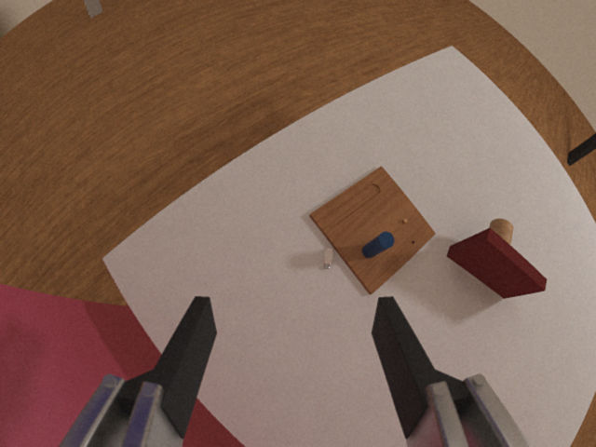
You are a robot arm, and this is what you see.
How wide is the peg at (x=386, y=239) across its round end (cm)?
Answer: approximately 2.3 cm
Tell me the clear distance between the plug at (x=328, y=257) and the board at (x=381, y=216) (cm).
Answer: approximately 0.4 cm
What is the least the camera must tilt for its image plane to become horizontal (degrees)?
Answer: approximately 20 deg
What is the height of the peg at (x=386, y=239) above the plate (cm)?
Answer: approximately 6.6 cm
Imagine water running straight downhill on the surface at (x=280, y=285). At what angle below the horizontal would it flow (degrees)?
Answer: approximately 0 deg
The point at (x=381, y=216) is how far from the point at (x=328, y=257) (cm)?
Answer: approximately 11.5 cm
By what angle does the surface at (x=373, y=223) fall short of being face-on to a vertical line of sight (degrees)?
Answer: approximately 0 deg
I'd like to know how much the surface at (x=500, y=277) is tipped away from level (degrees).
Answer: approximately 90 deg
